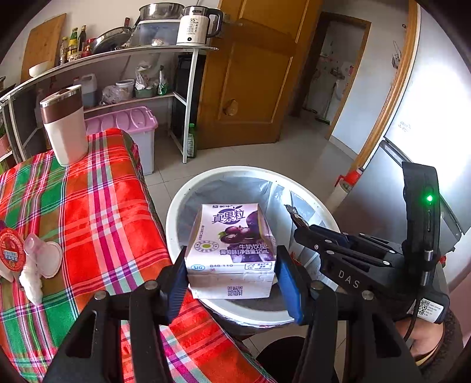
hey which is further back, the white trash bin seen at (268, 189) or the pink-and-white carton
The white trash bin.

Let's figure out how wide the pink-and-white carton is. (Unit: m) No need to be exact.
0.05 m.

